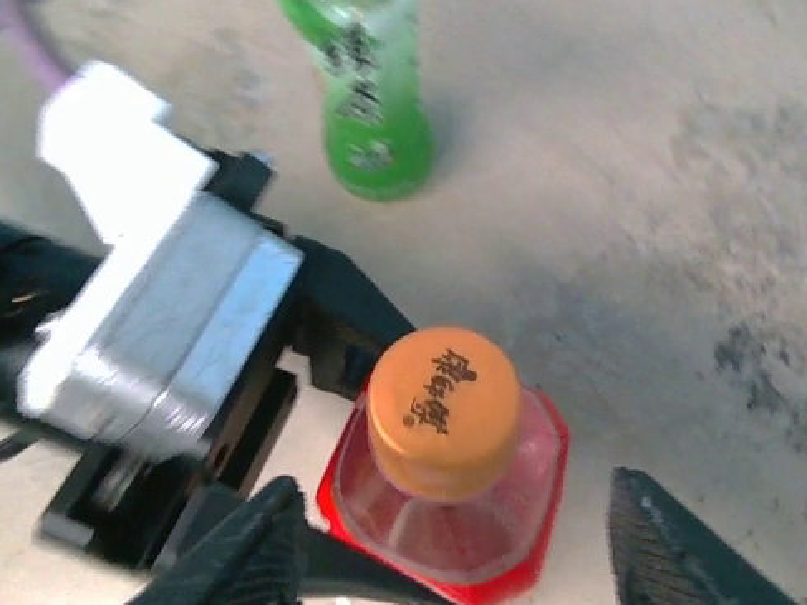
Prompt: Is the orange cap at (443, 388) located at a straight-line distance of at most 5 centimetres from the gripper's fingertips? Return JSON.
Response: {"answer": true}

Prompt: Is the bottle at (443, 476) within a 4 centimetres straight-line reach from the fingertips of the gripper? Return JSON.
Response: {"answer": true}

